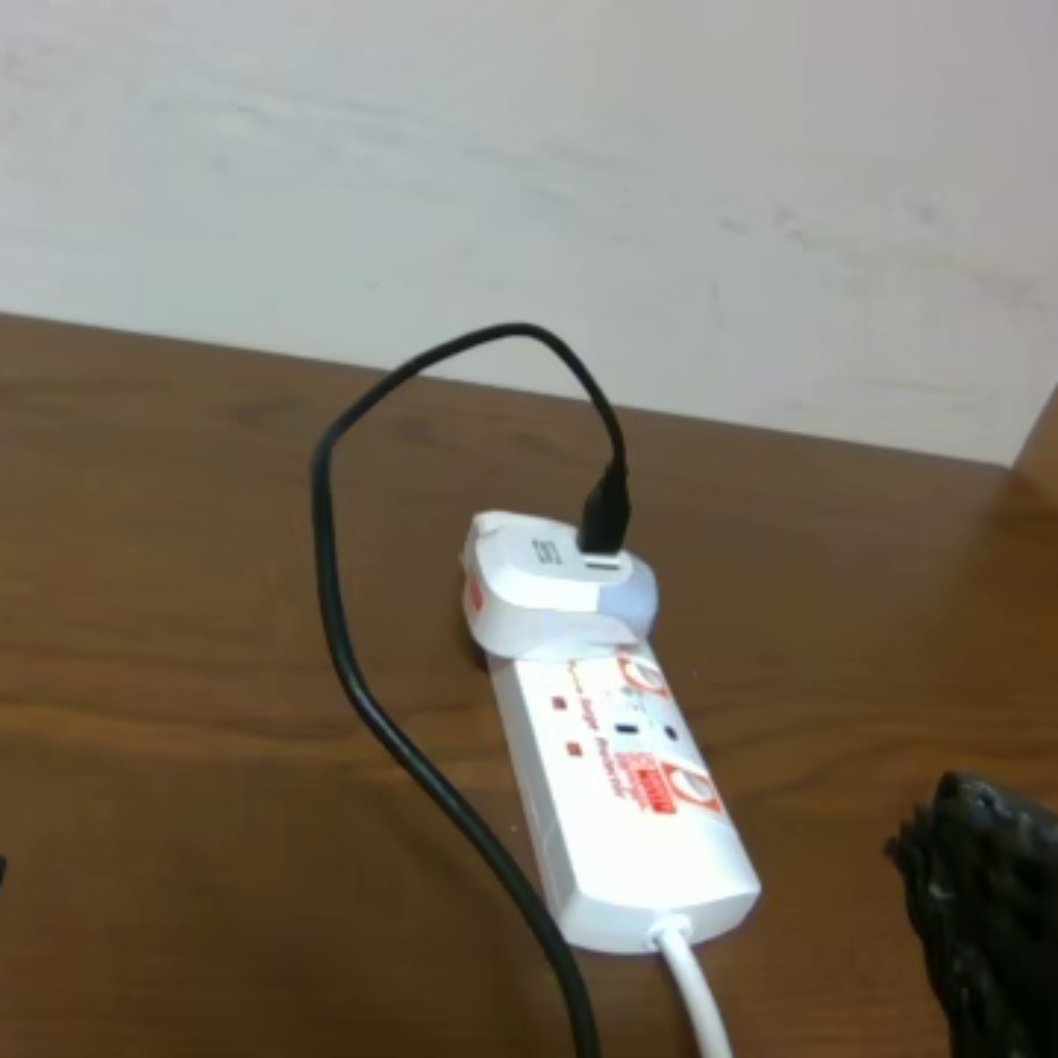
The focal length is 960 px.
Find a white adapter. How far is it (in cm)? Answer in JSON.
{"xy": [645, 865], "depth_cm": 27.3}
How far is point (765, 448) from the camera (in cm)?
62.7
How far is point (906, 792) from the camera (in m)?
0.362
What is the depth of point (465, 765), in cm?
32.9
